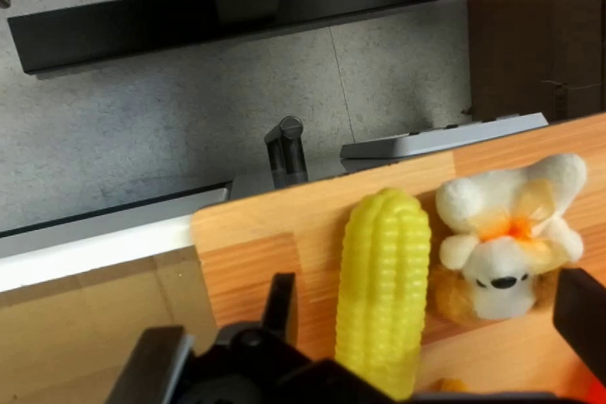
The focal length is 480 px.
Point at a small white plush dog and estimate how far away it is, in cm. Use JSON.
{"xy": [498, 262], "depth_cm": 16.6}
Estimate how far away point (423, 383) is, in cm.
20.7
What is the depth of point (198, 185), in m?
0.755
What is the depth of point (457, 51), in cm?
80.0
